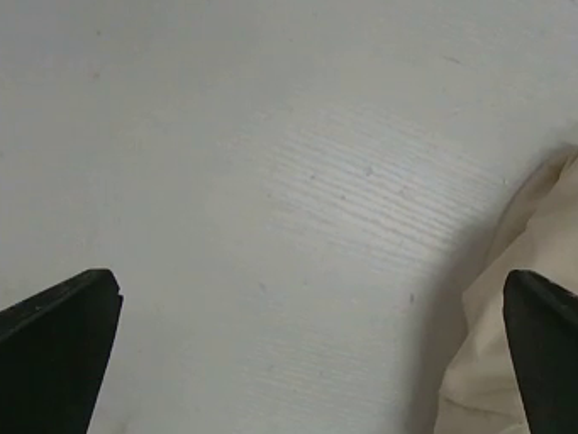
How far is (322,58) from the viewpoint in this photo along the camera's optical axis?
1.260ft

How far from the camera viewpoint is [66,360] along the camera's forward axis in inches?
4.93

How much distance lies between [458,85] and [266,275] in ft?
0.54

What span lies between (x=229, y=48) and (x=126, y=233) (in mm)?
117

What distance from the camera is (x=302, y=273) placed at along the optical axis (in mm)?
377

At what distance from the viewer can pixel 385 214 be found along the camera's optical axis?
38.8cm

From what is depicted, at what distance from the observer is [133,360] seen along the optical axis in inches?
14.13

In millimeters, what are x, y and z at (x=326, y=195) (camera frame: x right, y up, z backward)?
(22, 12, -381)

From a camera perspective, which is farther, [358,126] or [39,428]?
[358,126]

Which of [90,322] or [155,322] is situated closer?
[90,322]

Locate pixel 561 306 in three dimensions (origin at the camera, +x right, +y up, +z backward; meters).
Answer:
(0.049, -0.016, -0.114)

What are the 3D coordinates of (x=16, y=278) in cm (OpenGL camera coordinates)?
(-13.8, -3.2, -35.0)

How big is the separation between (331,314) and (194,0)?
0.19 meters

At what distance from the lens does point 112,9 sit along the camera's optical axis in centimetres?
36.4

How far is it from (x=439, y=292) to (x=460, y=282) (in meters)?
0.01

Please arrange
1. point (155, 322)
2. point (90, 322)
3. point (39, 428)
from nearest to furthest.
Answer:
point (39, 428), point (90, 322), point (155, 322)

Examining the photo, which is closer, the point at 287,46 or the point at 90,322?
the point at 90,322

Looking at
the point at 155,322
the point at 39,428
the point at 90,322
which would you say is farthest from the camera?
the point at 155,322

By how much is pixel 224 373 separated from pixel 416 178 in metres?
0.16

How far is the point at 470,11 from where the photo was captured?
0.40m

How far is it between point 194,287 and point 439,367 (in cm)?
15.2

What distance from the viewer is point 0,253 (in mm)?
349

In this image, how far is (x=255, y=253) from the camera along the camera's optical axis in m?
0.37
